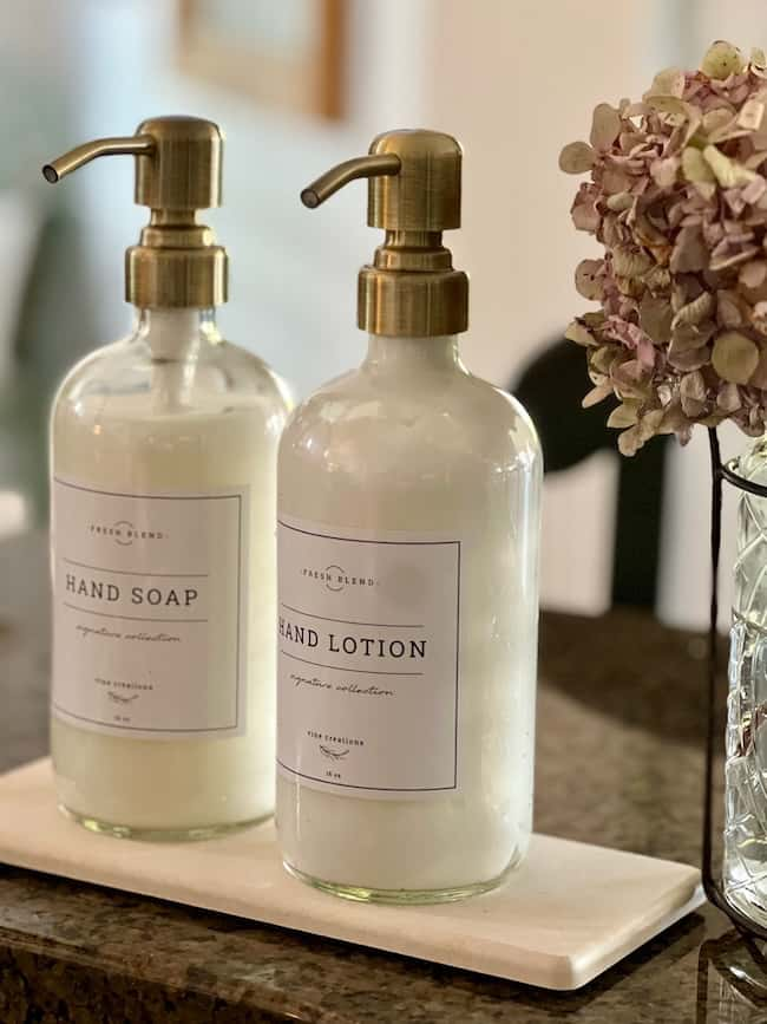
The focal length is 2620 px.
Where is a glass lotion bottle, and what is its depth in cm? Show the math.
Pixel: (407, 580)
Edges: (401, 899), (413, 131)
Apparent span = sqrt((413 - 401)**2 + (899 - 131)**2) = 768 px
Actual span ~ 21.9 cm
Distance from the camera = focal length * actual span / apparent span = 2620 * 21.9 / 768 = 74.7 cm
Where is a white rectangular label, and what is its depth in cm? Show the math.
Pixel: (367, 661)
Edges: (358, 532), (379, 799)
Apparent span = sqrt((379 - 358)**2 + (799 - 532)**2) = 268 px
Actual span ~ 7.6 cm
Distance from the camera = focal length * actual span / apparent span = 2620 * 7.6 / 268 = 74.3 cm
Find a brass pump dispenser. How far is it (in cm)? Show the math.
Pixel: (410, 230)
Edges: (395, 131), (419, 337)
Apparent span = sqrt((419 - 395)**2 + (337 - 131)**2) = 207 px
Actual span ~ 5.8 cm
Distance from the camera = focal length * actual span / apparent span = 2620 * 5.8 / 207 = 73.4 cm
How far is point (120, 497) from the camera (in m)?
0.789
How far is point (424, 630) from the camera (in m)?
0.742
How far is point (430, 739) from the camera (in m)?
0.749
